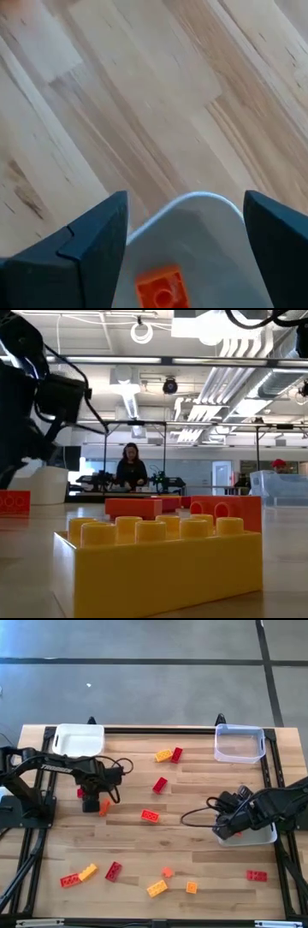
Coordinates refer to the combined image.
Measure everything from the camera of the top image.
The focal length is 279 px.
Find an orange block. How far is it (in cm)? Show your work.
Location: (161, 289)
Endpoints: (136, 286), (184, 286)
Size in the image = 184 − 136 = 48 px
Real size ≈ 3.4 cm
Depth = focal length × real size / size in the image = 279 × 3.4 / 48 = 19.8 cm
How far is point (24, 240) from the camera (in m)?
0.206
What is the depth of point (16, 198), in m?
0.210
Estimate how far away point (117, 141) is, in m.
0.224
